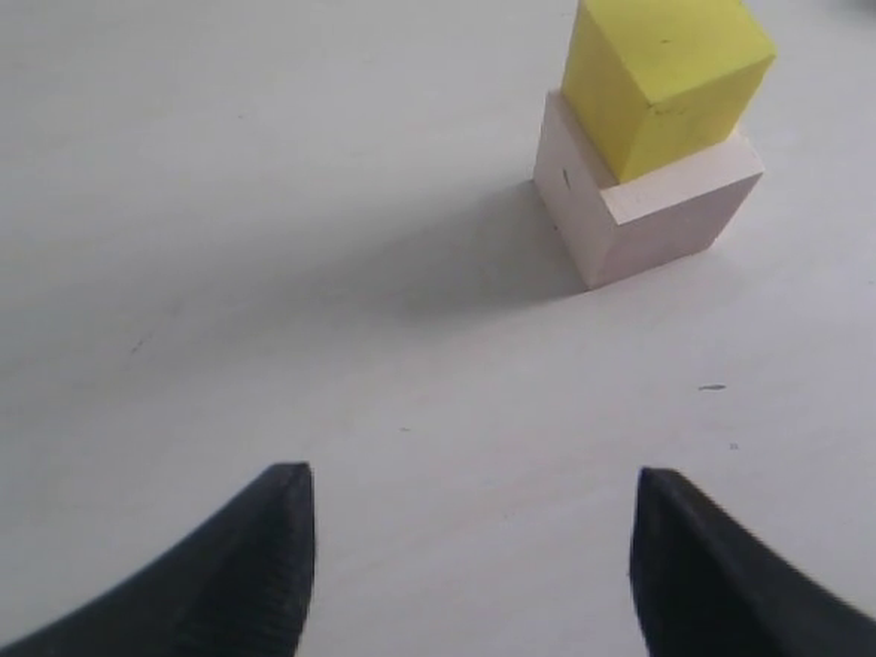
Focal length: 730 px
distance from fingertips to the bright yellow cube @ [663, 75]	23 cm
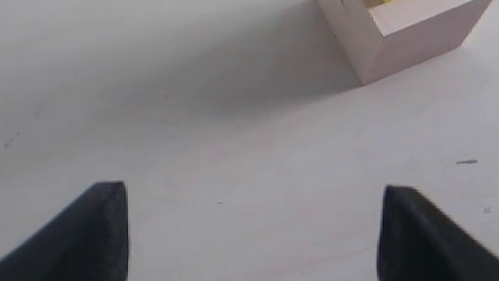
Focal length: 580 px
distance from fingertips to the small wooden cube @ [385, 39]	24 cm
